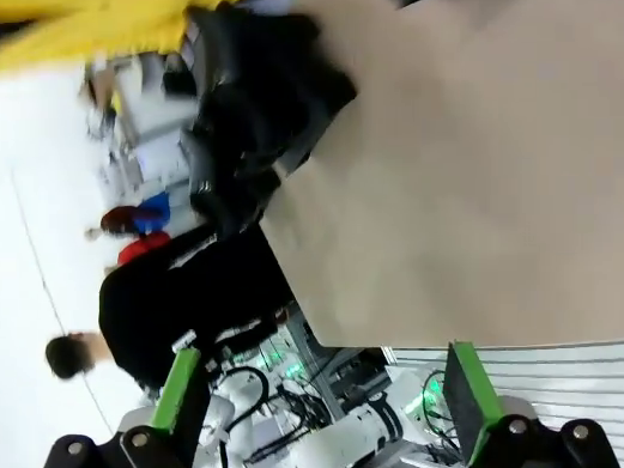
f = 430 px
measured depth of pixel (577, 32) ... 27.9 cm
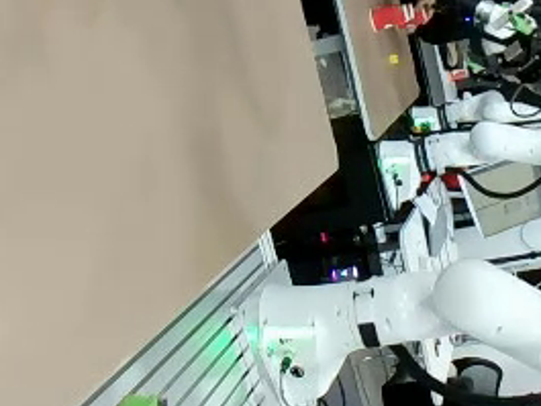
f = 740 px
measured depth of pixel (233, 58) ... 91.5 cm
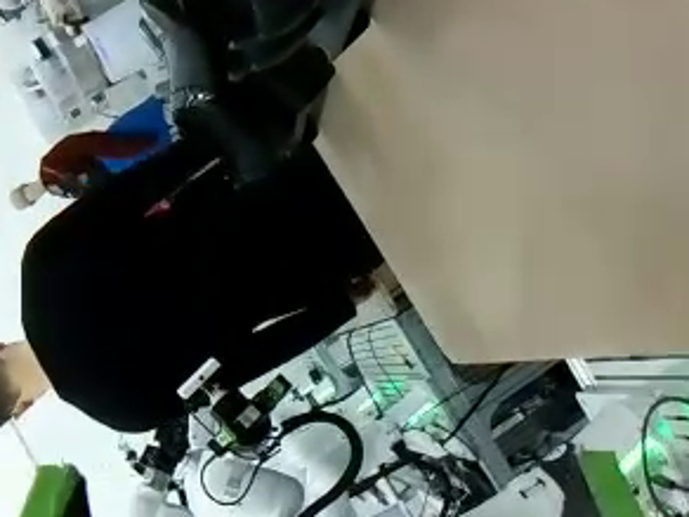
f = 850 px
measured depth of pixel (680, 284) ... 57.3 cm
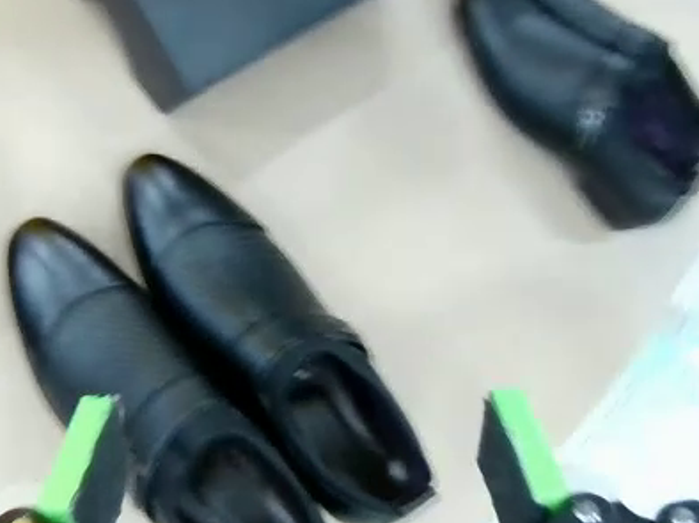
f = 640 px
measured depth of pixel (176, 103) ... 39.2 cm
